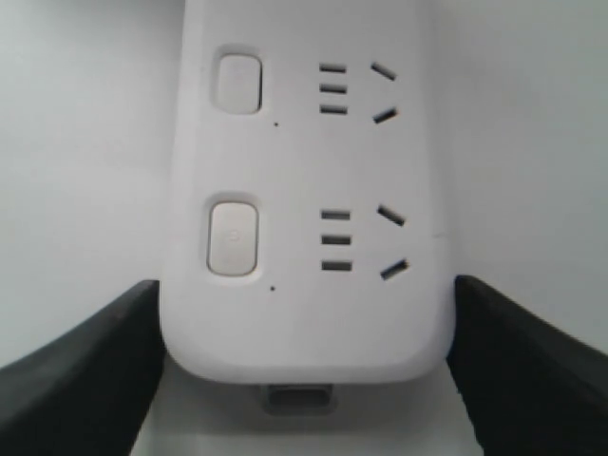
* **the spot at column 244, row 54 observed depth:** 12.3 cm.
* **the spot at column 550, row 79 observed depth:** 17.1 cm.
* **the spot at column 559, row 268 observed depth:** 15.0 cm.
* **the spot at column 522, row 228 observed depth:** 15.2 cm.
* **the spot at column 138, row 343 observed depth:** 10.4 cm.
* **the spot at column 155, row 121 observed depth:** 14.5 cm.
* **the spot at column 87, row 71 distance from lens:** 14.7 cm.
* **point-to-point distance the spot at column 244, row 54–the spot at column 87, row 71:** 5.7 cm.
